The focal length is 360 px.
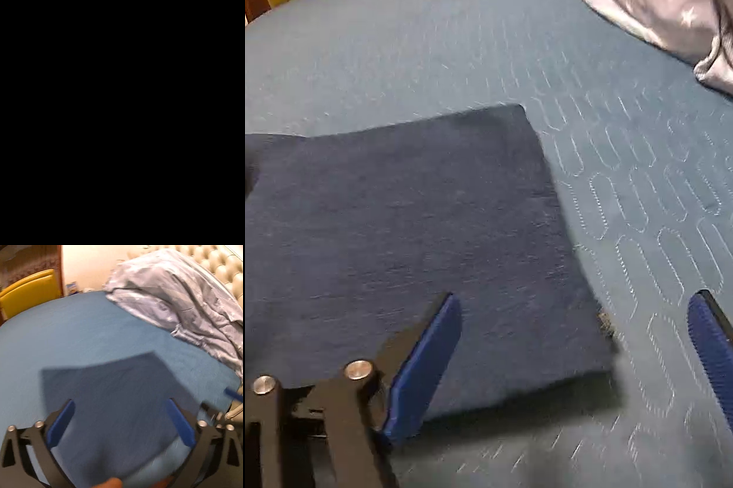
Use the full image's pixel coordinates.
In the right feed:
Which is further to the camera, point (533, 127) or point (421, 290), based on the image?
point (533, 127)

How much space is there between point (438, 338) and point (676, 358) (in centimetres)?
16.8

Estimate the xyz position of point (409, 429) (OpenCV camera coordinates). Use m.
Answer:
(-0.021, 0.044, 0.077)

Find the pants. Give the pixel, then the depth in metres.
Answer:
[386, 250], 0.263 metres

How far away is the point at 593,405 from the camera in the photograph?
7.65 inches

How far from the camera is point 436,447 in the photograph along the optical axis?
0.196 meters

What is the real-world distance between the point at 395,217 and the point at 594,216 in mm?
156

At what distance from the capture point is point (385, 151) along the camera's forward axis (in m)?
0.325

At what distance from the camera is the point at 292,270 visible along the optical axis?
26.8 centimetres

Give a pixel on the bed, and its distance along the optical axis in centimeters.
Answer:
[691, 168], 28.6 centimeters

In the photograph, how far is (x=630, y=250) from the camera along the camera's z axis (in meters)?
0.250

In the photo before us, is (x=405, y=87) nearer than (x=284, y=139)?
No

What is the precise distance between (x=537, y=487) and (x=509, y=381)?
0.067 m

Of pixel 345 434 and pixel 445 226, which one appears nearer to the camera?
pixel 345 434

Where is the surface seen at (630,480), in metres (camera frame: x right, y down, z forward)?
(0.070, 0.138, 0.163)

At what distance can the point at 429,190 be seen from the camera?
0.947ft

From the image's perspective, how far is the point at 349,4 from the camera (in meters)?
0.847

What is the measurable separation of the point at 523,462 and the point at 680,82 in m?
0.437

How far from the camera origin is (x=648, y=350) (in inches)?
8.10
